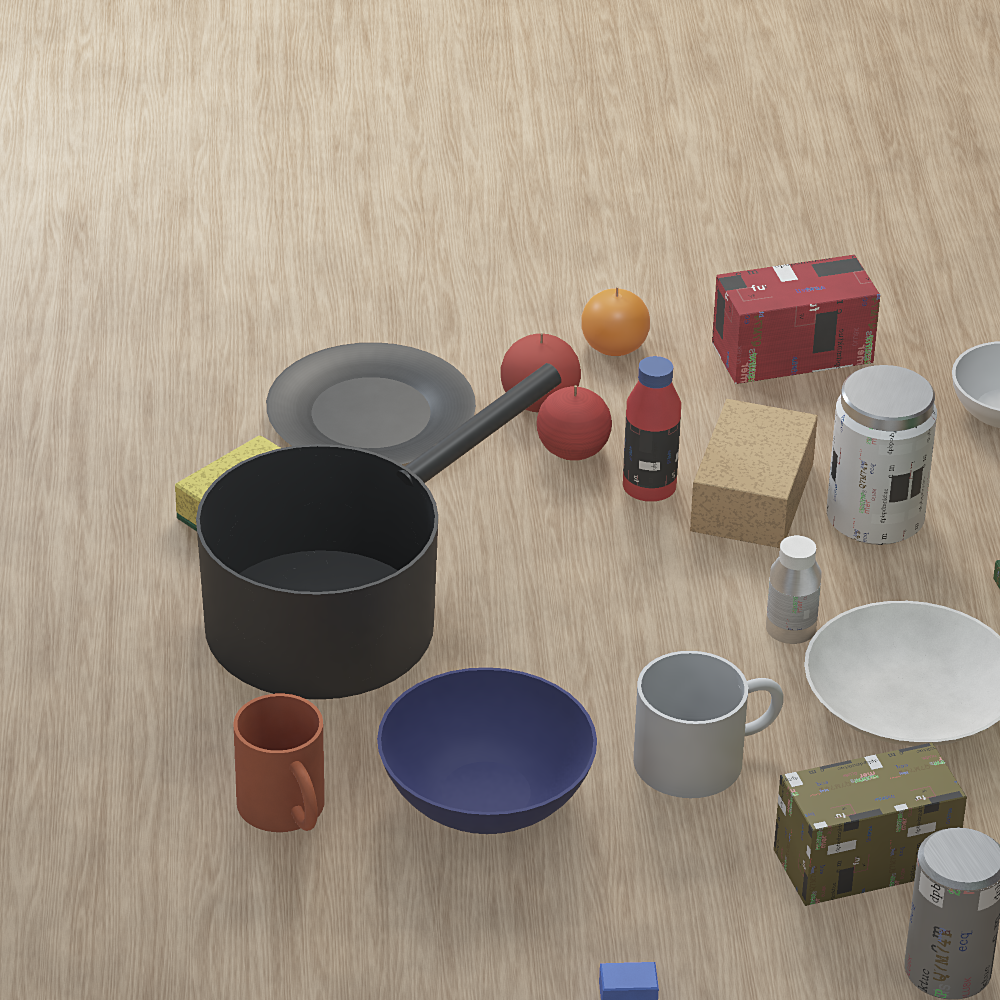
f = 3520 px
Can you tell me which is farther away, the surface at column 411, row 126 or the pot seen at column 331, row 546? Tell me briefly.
The surface at column 411, row 126 sits farther back.
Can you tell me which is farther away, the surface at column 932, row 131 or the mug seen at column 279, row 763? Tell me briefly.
The surface at column 932, row 131 sits farther back.
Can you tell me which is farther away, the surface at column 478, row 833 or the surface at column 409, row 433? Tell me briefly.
The surface at column 409, row 433 sits farther back.
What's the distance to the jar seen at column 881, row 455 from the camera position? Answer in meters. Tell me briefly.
Close to 3.01 m.
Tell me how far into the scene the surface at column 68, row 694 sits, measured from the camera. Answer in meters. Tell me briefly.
That's 2.90 m.
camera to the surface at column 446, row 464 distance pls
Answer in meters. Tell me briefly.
The depth is 2.98 m.
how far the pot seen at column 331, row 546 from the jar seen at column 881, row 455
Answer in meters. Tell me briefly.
My estimate is 0.48 m.
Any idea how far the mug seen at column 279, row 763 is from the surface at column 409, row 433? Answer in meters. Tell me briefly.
That's roughly 0.53 m.
